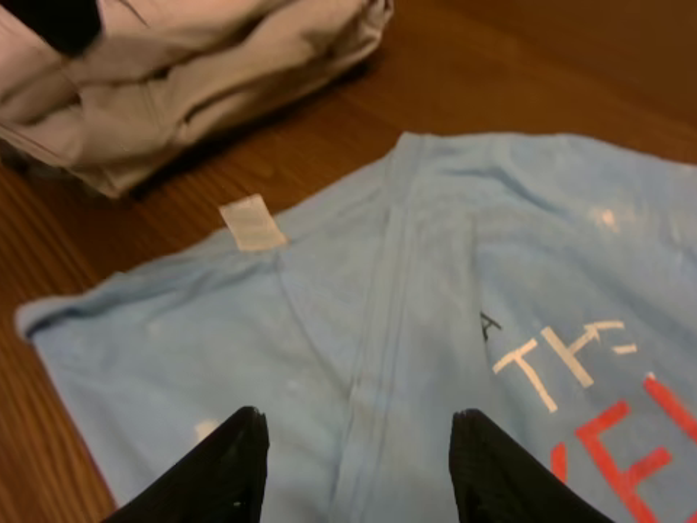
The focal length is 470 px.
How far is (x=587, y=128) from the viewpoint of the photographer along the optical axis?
333mm

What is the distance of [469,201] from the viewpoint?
11.16 inches

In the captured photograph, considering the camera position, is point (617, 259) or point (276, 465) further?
point (617, 259)

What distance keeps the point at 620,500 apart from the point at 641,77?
306mm

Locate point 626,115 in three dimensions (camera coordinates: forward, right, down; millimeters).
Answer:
(341, 206, -108)

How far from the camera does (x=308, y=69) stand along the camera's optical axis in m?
0.32

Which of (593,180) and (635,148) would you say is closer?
(593,180)

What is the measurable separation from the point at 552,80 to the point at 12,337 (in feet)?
1.31

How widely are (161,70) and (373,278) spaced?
0.18m

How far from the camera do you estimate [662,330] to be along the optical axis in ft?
0.78

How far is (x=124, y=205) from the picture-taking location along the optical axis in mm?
294

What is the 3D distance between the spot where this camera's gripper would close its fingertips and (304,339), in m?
0.14

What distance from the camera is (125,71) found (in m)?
0.28

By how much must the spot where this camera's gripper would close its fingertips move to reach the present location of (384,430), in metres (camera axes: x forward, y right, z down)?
(0.112, 0.014, 0.040)

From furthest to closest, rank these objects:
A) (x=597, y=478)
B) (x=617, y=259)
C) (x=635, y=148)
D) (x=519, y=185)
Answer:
1. (x=635, y=148)
2. (x=519, y=185)
3. (x=617, y=259)
4. (x=597, y=478)

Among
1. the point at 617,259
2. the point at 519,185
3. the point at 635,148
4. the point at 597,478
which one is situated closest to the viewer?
the point at 597,478

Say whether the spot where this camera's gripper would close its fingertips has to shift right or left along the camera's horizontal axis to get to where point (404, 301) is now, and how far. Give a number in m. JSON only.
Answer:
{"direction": "right", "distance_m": 0.027}

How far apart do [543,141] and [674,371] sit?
0.500ft

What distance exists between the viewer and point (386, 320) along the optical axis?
23.8 cm

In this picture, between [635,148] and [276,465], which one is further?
[635,148]

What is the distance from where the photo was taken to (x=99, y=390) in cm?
22.1

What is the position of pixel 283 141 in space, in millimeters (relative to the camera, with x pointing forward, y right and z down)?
(326, -44, -83)

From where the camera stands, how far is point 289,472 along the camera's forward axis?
0.654 feet

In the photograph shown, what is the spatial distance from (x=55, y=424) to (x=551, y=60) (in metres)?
0.42

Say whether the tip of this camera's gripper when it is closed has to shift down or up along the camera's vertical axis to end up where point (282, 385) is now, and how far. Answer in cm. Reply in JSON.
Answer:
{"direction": "down", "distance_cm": 2.3}

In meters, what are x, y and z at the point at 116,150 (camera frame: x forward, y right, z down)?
(0.253, -0.124, -0.059)

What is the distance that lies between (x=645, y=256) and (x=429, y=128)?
16.1cm
